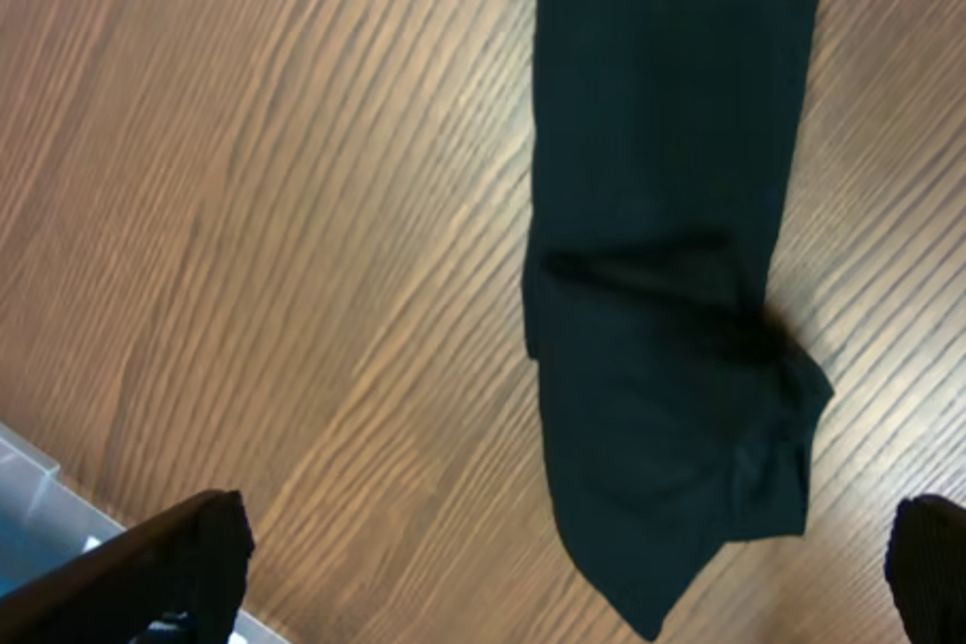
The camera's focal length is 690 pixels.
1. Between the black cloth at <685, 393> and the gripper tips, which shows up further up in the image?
the black cloth at <685, 393>
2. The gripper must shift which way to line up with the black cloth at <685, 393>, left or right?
right
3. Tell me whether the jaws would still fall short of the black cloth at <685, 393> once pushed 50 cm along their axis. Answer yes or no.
no
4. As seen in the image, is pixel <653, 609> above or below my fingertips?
below
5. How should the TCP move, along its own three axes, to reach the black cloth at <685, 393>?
right 5.6 cm, down 12.0 cm, forward 21.1 cm
